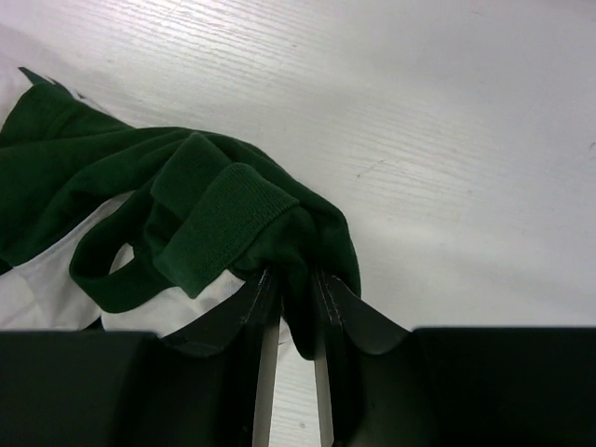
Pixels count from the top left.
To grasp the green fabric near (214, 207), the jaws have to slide left.
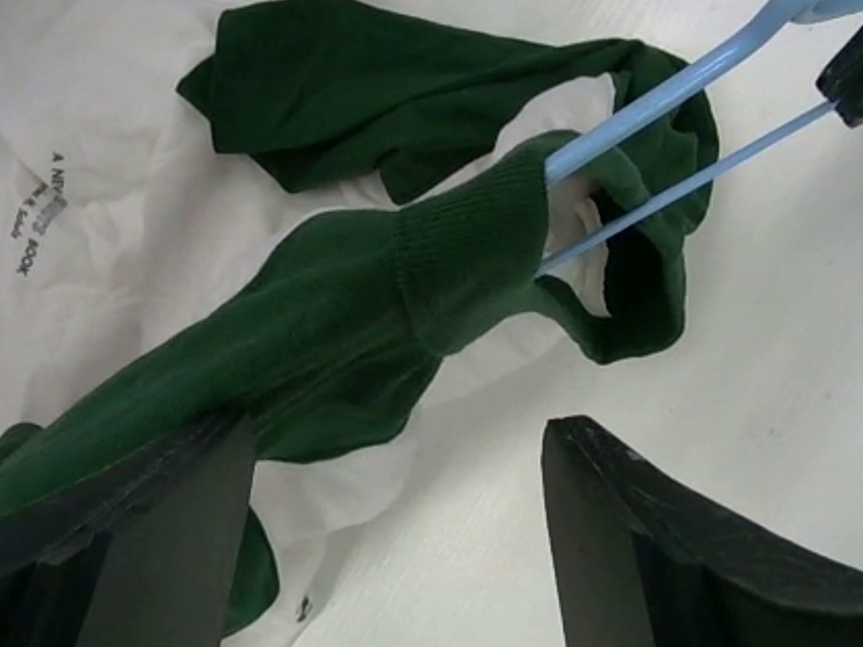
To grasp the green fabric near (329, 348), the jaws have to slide left.
